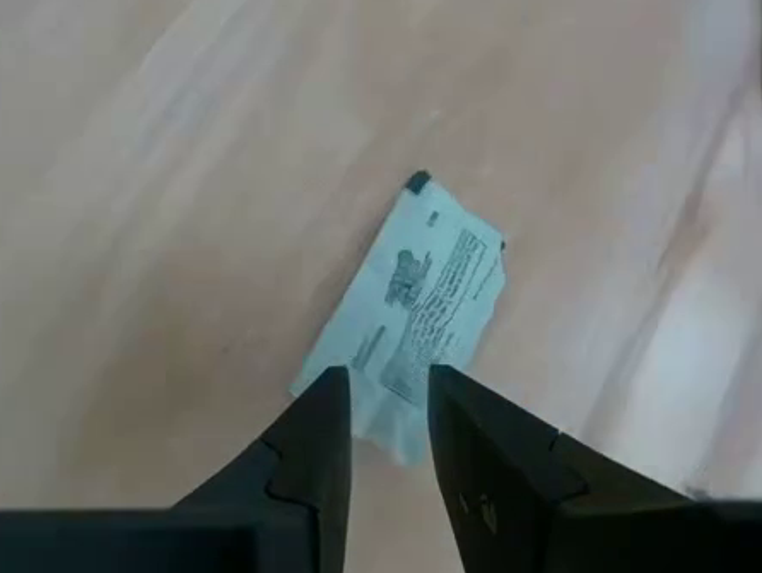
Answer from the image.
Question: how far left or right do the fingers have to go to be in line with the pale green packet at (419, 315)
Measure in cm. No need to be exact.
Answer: 1 cm to the right

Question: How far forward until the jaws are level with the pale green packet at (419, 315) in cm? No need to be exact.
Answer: approximately 2 cm

